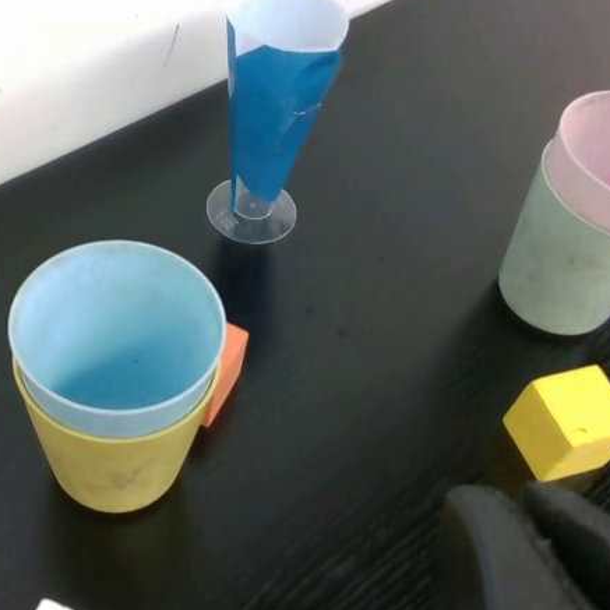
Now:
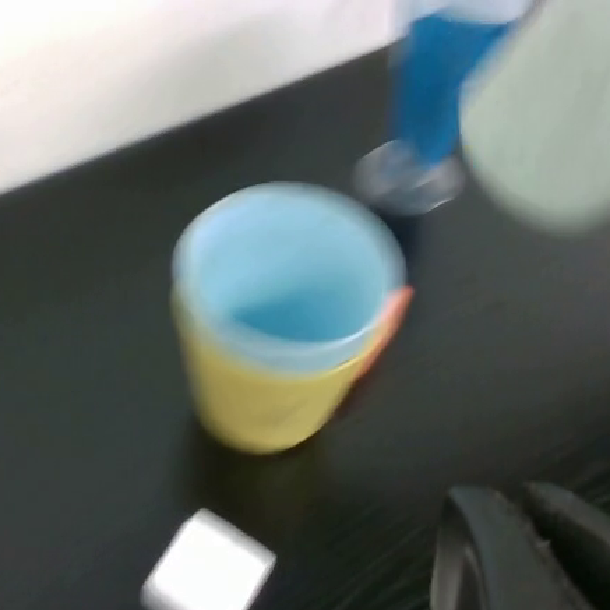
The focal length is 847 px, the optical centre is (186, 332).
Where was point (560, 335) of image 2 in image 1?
[405, 358]
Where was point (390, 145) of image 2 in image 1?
[229, 183]
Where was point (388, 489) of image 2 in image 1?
[250, 535]
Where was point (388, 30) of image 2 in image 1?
[221, 65]
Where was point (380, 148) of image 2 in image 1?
[221, 185]
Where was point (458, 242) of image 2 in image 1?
[303, 273]
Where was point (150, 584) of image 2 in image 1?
out of view
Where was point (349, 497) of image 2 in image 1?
[212, 549]
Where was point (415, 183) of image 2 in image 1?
[259, 216]
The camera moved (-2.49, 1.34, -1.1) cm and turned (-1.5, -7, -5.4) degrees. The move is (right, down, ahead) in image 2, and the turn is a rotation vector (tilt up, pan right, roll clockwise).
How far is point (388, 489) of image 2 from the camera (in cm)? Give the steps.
Same point in image 1: (250, 535)
Lens distortion: small
With the camera's turn undone = (250, 535) rotated by (1.5, 7, 5.4) degrees = (336, 525)
Shift in x = 336 − 388 = -52 px
Pixels from centre = 336 − 186 = 150 px
Depth = (focal length × move right − pixels from centre × move ahead) / shift = (847 × (-2.49) − 150 × (-1.1)) / (-52) = (-2109.03 − (-165)) / (-52) = -1944.03 / (-52) = 37.4 cm
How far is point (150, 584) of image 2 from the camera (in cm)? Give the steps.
Same point in image 1: out of view, so can't triangulate
Depth by eye ≈ 34.8 cm
